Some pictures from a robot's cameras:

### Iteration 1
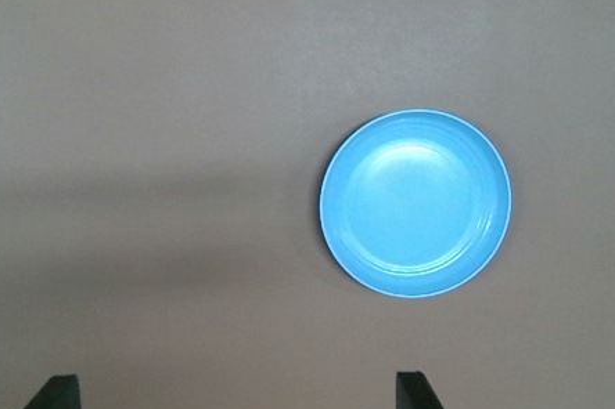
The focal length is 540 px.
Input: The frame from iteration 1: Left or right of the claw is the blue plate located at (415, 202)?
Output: right

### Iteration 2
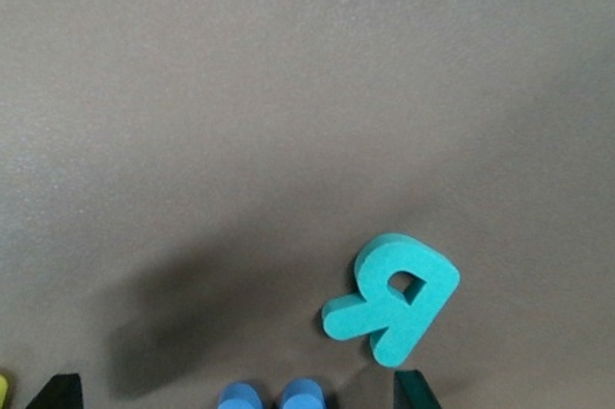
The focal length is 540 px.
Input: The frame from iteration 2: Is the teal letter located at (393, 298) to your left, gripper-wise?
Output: no
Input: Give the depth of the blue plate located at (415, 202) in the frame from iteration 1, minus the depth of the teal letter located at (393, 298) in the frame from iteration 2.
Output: 16.6 inches

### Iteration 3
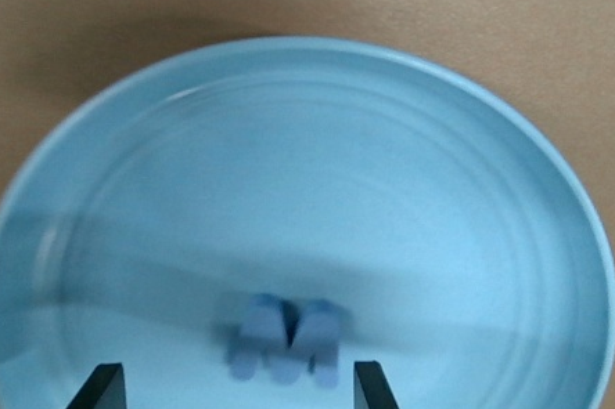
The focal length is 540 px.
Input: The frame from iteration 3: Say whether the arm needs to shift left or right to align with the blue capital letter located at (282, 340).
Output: right
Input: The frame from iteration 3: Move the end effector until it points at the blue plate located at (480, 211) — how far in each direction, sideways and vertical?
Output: 3.0 inches to the right, 2.0 inches up
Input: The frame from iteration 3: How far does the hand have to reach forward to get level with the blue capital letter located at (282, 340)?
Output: 0.6 inches
